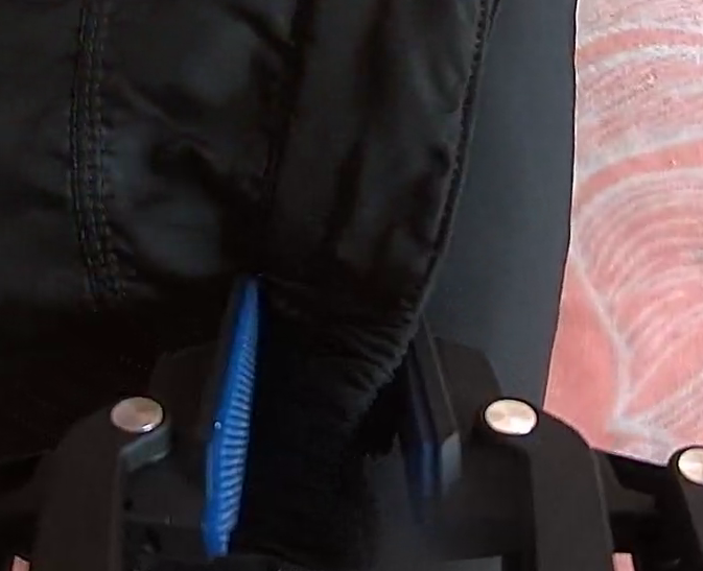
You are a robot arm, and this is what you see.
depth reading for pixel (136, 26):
12.5 cm
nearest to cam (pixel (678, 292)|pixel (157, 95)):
pixel (157, 95)
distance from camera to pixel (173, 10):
12.4 cm
